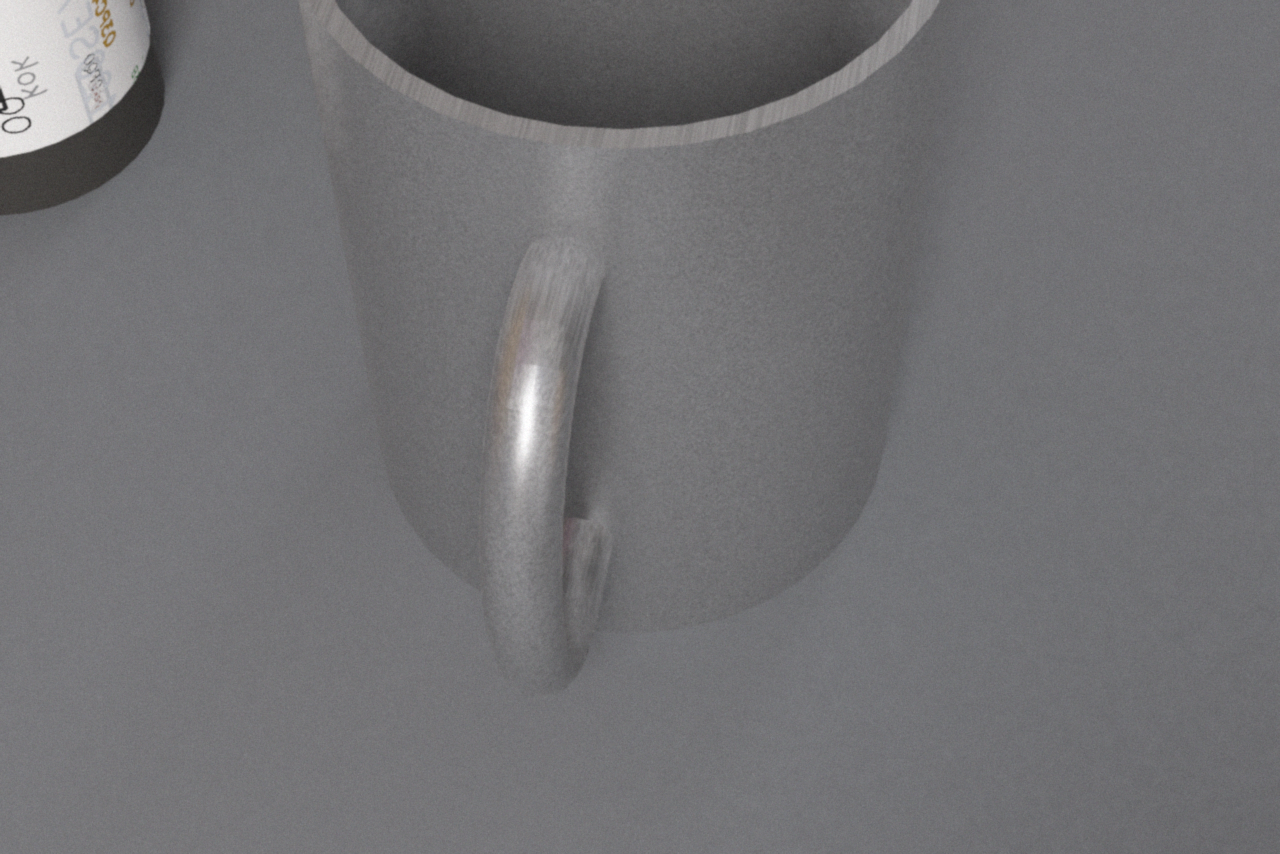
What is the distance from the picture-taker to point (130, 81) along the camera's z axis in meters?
0.38

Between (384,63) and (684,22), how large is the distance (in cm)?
9.6

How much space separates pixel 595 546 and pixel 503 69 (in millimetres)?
82

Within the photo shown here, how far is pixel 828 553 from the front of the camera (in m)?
0.34

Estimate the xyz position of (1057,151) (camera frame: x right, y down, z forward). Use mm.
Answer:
(76, -50, 389)

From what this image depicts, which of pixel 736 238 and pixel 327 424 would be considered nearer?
pixel 736 238

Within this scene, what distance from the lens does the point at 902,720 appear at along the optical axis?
1.059 ft

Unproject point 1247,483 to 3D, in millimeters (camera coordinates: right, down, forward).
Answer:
(99, 9, 347)

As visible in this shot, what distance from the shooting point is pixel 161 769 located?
319 mm

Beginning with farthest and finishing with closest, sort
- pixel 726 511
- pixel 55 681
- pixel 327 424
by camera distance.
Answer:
pixel 327 424
pixel 55 681
pixel 726 511

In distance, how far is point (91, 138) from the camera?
376mm

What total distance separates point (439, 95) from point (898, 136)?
58mm

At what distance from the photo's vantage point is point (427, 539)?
13.30 inches

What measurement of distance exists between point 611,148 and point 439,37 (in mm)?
89

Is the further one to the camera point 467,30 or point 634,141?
point 467,30

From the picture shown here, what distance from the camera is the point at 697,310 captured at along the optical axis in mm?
267

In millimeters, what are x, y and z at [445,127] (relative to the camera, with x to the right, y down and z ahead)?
(-22, -35, 246)

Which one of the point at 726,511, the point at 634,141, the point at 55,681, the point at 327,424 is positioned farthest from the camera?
the point at 327,424

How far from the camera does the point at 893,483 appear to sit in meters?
0.35

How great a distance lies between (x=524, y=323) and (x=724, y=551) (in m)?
0.08

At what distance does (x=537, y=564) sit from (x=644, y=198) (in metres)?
0.04

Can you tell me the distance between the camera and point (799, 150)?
0.25m

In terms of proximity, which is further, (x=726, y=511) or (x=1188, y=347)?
(x=1188, y=347)
